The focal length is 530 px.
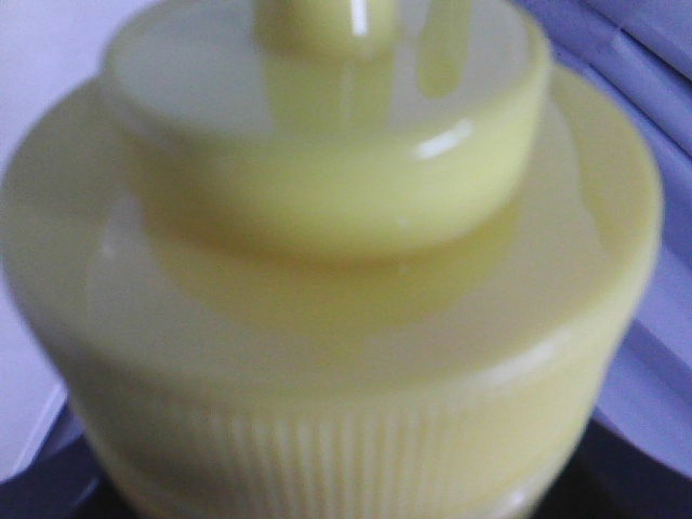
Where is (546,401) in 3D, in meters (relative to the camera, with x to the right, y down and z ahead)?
(0.024, 0.018, 0.062)

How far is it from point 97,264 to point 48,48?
220 mm

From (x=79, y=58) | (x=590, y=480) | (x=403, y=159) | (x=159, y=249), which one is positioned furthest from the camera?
(x=79, y=58)

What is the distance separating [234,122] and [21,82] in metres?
0.204

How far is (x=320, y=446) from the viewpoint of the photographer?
67mm

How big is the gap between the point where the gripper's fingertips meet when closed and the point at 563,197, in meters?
0.063

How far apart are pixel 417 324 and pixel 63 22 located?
0.241 metres

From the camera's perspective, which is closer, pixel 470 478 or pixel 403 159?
pixel 470 478

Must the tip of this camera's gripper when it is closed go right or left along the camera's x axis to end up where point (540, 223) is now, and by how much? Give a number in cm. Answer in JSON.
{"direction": "right", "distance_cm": 3.4}

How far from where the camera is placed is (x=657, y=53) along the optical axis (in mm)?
733

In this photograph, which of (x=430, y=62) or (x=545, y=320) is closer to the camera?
(x=545, y=320)

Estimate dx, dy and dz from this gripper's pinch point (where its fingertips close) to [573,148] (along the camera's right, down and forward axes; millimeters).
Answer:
(68, -62, 48)

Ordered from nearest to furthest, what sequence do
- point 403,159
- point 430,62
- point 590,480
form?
point 590,480 → point 403,159 → point 430,62

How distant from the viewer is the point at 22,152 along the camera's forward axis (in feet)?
0.302

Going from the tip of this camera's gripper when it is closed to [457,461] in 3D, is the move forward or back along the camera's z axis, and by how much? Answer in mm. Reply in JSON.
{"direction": "back", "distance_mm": 42}

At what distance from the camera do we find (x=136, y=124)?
0.092m

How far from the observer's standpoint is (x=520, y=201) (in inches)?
3.97

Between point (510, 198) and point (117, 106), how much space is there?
0.242ft

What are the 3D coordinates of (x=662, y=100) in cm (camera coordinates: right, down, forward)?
(43.9, -20.2, 73.7)

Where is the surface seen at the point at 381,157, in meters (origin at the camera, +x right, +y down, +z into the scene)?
(0.007, -0.015, 0.091)

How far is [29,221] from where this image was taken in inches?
2.82

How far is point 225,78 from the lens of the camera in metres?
0.105

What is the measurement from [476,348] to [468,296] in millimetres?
11

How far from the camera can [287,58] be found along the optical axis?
116mm

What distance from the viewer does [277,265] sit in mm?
73
